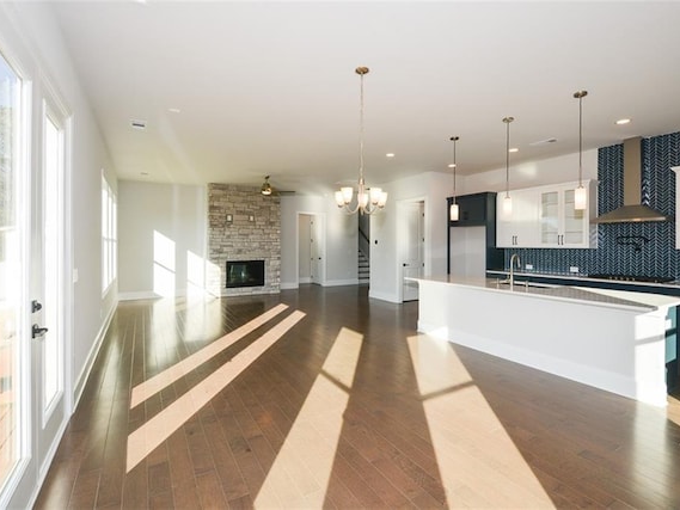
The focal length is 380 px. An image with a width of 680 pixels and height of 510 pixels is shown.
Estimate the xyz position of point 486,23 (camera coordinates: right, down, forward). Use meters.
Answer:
(1.03, -1.63, 2.62)

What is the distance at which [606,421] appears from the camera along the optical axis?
9.51 feet

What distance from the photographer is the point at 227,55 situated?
10.2 ft

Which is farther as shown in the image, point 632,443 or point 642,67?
point 642,67

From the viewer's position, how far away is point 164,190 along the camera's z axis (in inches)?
376

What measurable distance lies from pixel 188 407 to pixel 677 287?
569 centimetres

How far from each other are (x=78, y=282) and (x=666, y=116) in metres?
6.61

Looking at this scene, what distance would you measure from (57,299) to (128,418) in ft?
3.55

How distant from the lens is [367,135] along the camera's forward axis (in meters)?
5.21

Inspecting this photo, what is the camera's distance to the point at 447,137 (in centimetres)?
531

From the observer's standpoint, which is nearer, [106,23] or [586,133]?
[106,23]

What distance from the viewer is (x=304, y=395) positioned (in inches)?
137

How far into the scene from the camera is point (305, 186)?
9740 mm

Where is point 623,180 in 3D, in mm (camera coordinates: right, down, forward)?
(4231, -1107, 5522)

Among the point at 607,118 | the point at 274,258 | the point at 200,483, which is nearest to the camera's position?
the point at 200,483

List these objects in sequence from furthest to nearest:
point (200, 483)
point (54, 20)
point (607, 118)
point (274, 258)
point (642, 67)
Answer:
point (274, 258) > point (607, 118) > point (642, 67) > point (54, 20) > point (200, 483)

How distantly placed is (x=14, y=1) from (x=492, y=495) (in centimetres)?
351

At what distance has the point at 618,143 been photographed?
5.58m

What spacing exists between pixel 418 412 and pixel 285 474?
50.2 inches

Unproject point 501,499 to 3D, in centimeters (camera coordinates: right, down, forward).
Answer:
(88, 133, 202)

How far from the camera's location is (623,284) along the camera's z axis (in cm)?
515

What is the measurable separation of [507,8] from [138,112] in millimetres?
4023
